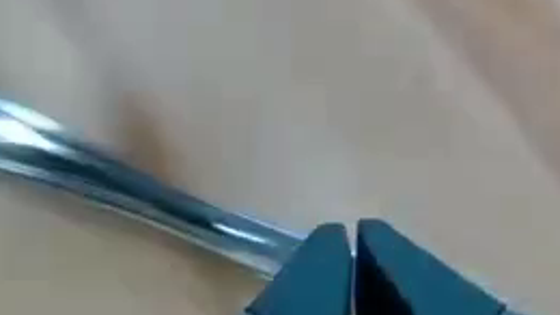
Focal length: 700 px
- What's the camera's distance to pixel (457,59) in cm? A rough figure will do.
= 19
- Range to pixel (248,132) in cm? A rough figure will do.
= 19
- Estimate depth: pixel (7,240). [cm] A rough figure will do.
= 19
